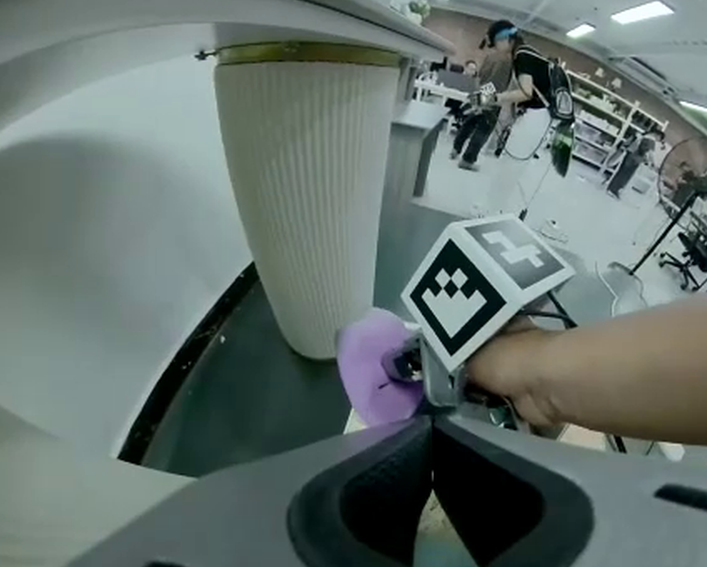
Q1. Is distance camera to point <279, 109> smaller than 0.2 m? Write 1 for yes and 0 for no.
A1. 0

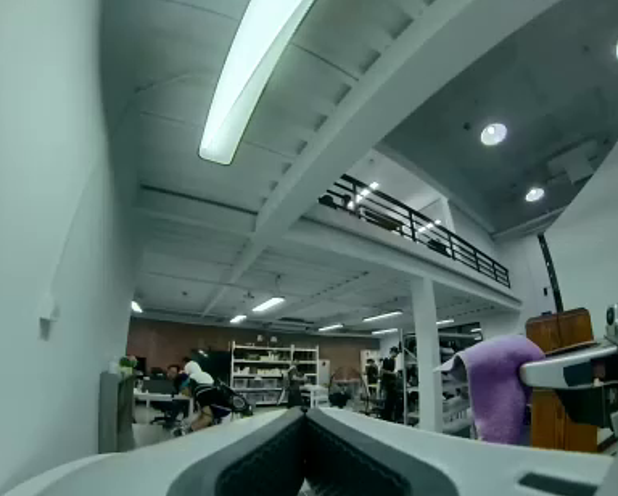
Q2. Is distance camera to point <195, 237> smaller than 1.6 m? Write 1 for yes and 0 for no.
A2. 0

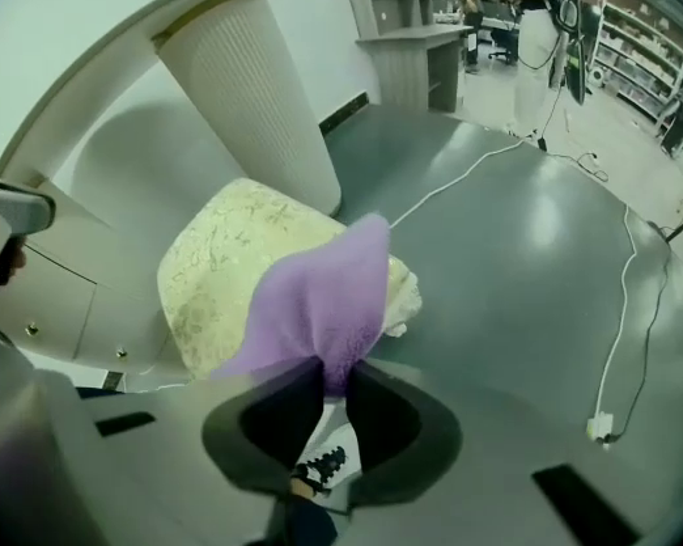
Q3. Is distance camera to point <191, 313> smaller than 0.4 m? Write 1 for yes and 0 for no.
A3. 1

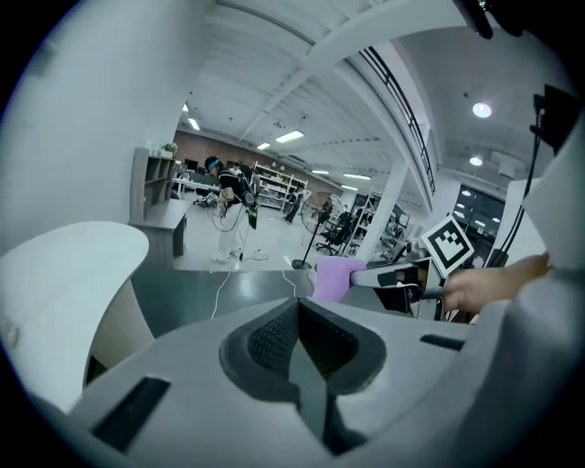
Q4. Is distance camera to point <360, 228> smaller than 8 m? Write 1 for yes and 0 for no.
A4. 1

